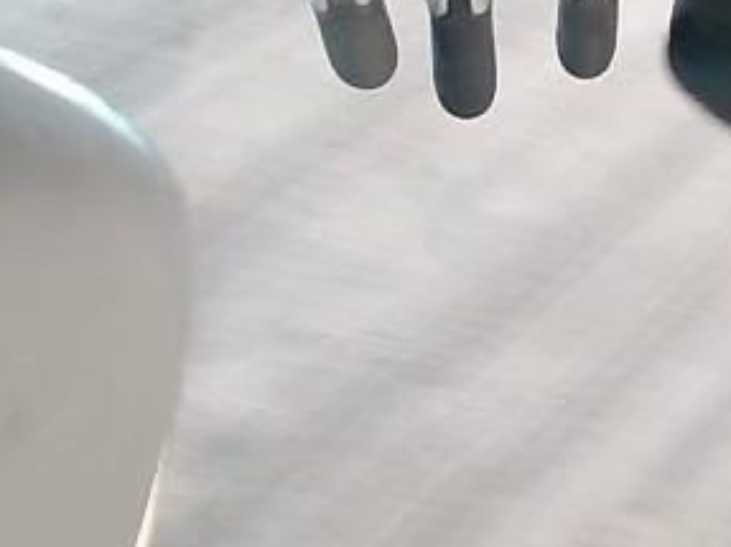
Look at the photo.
If you measured straight from the spot at pixel 480,464 to the spot at pixel 694,242 with a ruler, what would you get? A rough figure will do.
27 cm
distance from camera to the spot at pixel 581,316? A rough figure will do.
61 cm
For this image, determine the depth of the spot at pixel 533,454. A rough figure will do.
59 cm
What's the distance from my viewpoint to the spot at pixel 551,507? A rough figure will do.
59 cm
